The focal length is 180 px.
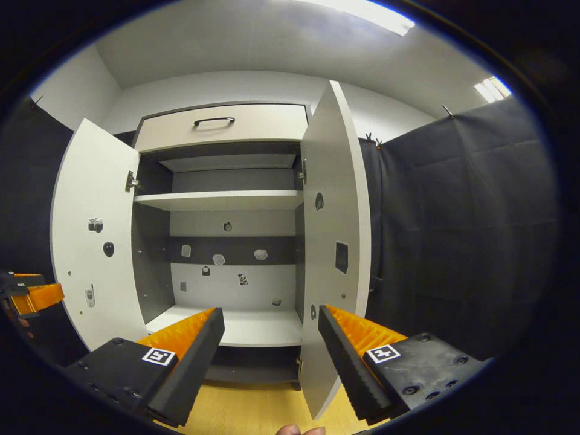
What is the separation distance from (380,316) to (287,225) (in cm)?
77.5

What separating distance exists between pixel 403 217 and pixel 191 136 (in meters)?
0.925

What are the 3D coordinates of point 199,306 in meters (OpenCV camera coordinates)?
(-0.339, 0.383, 0.552)

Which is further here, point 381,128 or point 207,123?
point 381,128

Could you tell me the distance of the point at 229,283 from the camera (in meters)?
0.590

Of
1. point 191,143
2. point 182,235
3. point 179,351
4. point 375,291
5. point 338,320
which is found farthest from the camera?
point 375,291

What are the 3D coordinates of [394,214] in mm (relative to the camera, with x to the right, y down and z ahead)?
(539, -32, 814)

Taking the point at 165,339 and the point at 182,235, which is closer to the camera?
the point at 165,339

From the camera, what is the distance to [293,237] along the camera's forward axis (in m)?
0.645

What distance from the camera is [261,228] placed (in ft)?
2.052

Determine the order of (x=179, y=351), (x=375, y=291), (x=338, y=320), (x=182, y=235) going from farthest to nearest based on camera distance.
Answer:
(x=375, y=291) > (x=182, y=235) > (x=338, y=320) > (x=179, y=351)

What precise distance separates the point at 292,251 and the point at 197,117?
0.584 meters

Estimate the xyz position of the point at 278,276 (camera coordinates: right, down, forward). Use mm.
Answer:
(-39, 238, 625)

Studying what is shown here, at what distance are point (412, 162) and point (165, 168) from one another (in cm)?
108.2

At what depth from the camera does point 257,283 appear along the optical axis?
1.998ft

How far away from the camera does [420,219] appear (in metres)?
0.671

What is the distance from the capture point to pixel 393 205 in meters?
0.823

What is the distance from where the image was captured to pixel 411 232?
713 mm

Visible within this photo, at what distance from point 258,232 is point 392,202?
696 mm

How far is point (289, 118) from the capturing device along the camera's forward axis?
40.3 centimetres

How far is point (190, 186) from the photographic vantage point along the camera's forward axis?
1.937 ft

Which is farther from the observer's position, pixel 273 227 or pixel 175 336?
pixel 273 227

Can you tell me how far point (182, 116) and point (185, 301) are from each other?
73.2cm
